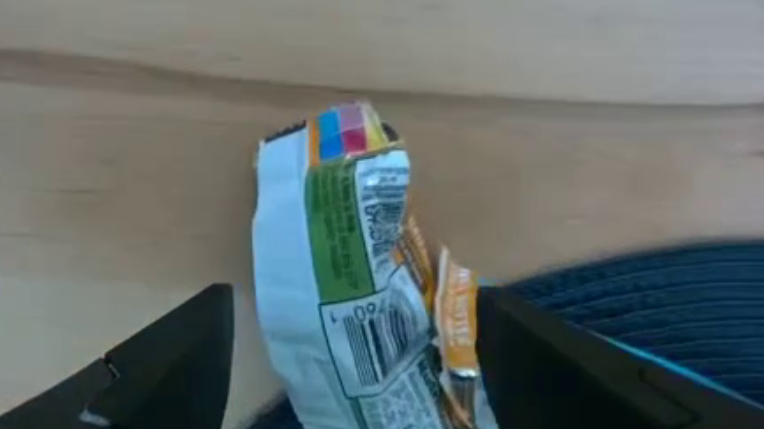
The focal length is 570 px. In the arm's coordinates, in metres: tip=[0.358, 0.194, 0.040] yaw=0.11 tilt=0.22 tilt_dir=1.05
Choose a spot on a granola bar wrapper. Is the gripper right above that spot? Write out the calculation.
Granola bar wrapper: at (352, 311)
Where the gripper would land: (356, 309)
Offset right in the picture: about -0.001 m
Offset up in the picture: about 0.000 m
Picture right, in the arm's axes = (cos(yaw), sin(yaw)) = (cos(0.11), sin(0.11)) = (0.994, 0.110)
Picture up, in the arm's axes = (-sin(yaw), cos(yaw)) = (-0.110, 0.994)
Move = offset right * picture right + offset up * picture up = -0.001 * (0.994, 0.110) + 0.000 * (-0.110, 0.994) = (-0.001, 0.000) m
Goal = tip + move = (0.358, 0.194) + (-0.001, 0.000) = (0.357, 0.194) m
Distance to move = sqrt((-0.001)^2 + 0.000^2) = 0.001 m
Lined up (within 0.02 m)? 0.001 < 0.02, so yes
